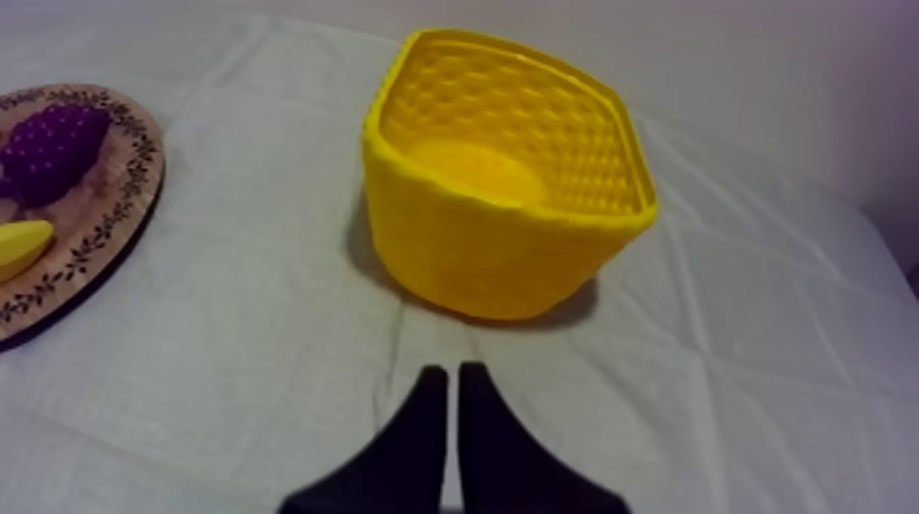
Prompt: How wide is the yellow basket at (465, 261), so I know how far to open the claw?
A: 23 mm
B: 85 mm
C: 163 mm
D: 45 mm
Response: C: 163 mm

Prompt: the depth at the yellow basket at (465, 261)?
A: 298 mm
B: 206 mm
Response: A: 298 mm

